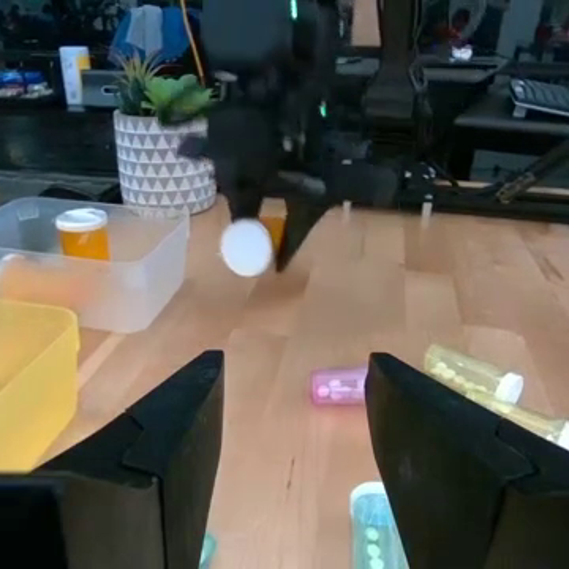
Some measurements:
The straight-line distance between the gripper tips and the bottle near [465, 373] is 290 millimetres.
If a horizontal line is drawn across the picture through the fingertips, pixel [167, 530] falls below it.
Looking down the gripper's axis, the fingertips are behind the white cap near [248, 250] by 278 millimetres.
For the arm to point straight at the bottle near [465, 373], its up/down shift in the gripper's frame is 123 millimetres down.
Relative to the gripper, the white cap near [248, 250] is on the left.
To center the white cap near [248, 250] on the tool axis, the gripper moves 13 millimetres to the left and 50 millimetres down.
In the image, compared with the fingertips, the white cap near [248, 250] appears higher.
